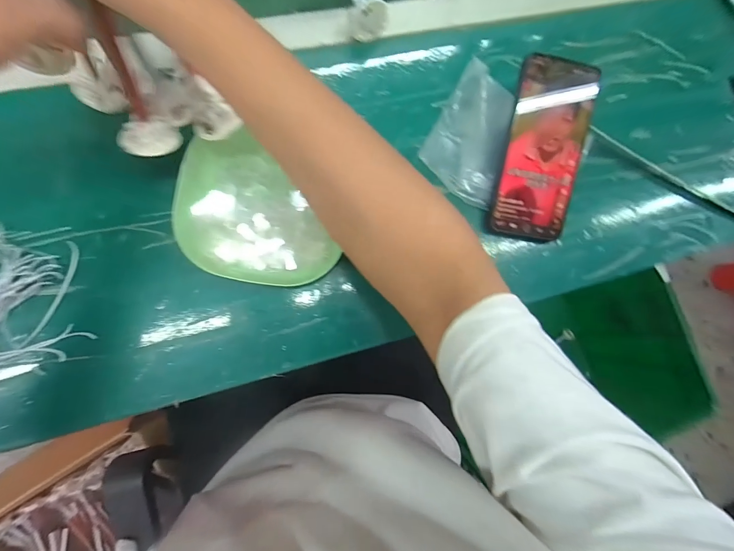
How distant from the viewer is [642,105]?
0.37 m

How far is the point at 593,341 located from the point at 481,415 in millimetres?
1117

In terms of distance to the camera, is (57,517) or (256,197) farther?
(57,517)

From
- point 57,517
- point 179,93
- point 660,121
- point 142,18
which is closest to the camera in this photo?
point 142,18

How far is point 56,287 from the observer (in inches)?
10.72

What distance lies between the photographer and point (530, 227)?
32.3cm

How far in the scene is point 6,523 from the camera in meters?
0.79

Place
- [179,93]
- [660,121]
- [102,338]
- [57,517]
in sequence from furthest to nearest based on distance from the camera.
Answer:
[57,517] > [660,121] > [102,338] > [179,93]

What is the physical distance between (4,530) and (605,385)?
5.610 ft

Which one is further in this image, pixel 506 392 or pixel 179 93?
pixel 179 93

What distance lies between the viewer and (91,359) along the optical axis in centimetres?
27.8

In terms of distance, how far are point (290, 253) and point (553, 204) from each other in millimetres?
261

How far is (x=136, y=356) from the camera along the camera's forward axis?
0.916ft

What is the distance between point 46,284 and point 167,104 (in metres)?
0.18

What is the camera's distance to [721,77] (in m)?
0.39

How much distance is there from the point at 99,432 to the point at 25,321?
854mm

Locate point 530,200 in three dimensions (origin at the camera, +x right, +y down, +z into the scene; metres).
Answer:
(0.160, -0.074, 0.318)

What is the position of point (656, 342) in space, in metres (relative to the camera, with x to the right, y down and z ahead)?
(0.765, 0.176, 0.858)

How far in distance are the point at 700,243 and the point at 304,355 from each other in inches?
17.69

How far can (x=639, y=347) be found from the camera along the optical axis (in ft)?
3.00

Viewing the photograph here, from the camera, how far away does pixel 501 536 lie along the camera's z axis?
165 millimetres

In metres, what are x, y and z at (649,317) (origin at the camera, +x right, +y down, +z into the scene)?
(0.743, 0.111, 0.853)
